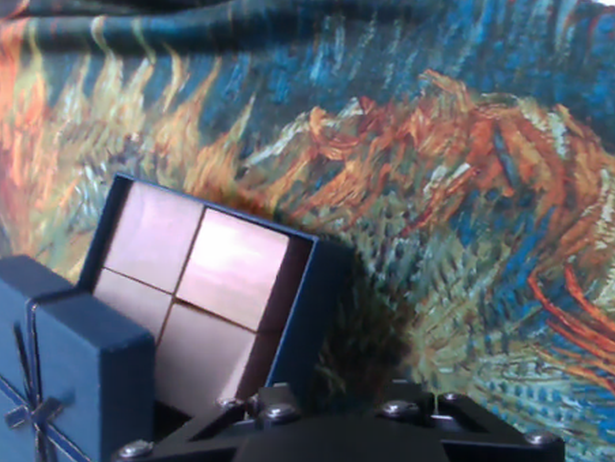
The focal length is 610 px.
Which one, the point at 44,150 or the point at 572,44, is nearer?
the point at 572,44

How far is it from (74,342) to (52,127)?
24.2 centimetres

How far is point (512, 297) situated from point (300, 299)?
13.4 cm

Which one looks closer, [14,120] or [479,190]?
[479,190]

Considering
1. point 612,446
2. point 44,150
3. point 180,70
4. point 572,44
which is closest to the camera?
point 612,446

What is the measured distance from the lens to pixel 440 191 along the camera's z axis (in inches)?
15.72

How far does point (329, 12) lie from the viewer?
1.382ft

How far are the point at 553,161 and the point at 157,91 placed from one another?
0.983ft

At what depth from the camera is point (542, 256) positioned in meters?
0.37

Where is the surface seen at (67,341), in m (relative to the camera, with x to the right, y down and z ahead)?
(-0.131, 0.060, 0.348)

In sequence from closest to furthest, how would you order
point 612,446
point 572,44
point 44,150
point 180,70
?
point 612,446 → point 572,44 → point 180,70 → point 44,150

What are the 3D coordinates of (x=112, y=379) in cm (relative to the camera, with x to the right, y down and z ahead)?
(-10.3, 7.8, 33.6)

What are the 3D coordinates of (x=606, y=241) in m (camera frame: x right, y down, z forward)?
(0.180, 0.007, 0.360)

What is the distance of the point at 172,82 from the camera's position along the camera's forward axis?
485mm

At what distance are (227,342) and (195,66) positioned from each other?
0.22 metres

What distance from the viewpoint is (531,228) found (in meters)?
0.38

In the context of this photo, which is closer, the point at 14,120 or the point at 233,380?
the point at 233,380

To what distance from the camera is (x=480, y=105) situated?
1.306 feet

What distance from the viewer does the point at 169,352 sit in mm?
385

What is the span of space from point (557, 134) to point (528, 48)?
6.1cm

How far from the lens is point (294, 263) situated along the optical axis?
374mm

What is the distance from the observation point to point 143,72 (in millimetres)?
494

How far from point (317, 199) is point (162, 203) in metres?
0.10
